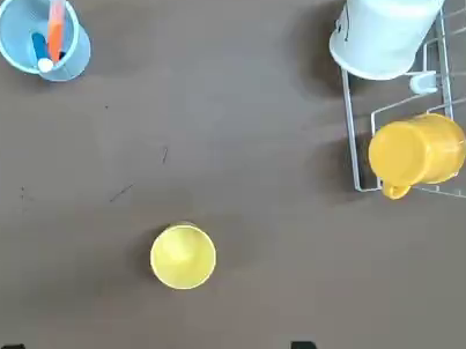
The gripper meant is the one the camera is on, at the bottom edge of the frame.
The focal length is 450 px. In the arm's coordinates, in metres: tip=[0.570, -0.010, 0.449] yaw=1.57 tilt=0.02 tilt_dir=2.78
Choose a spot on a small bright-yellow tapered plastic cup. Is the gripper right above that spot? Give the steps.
Small bright-yellow tapered plastic cup: at (182, 255)
Spot straight below the gripper: (180, 196)
Error right in the picture ≈ 0.002 m
Error up in the picture ≈ -0.072 m
Picture right, in the arm's axes = (cos(yaw), sin(yaw)) = (cos(1.57), sin(1.57)) = (0.001, 1.000)
Picture up, in the arm's axes = (-sin(yaw), cos(yaw)) = (-1.000, 0.001)
Move = error right × picture right + error up × picture up = 0.002 × (0.001, 1.000) + (-0.072) × (-1.000, 0.001) = (0.072, 0.002) m
Goal = tip + move = (0.570, -0.010) + (0.072, 0.002) = (0.642, -0.008) m
Length of the move = √(0.072² + 0.002²) = 0.072 m
Lined up (within 0.02 m)? 0.072 ≥ 0.02, so no
